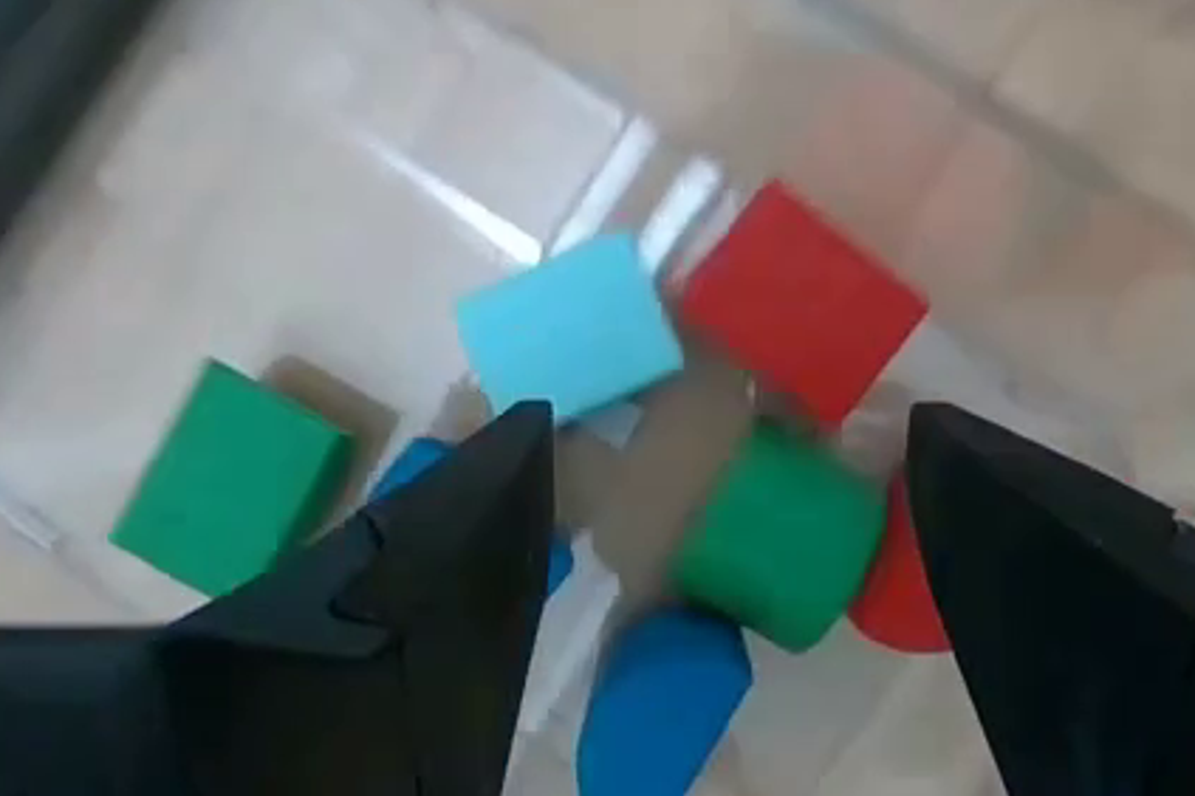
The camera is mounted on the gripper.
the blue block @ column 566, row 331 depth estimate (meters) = 0.17
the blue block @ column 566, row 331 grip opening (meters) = 0.04
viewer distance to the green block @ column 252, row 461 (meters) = 0.17
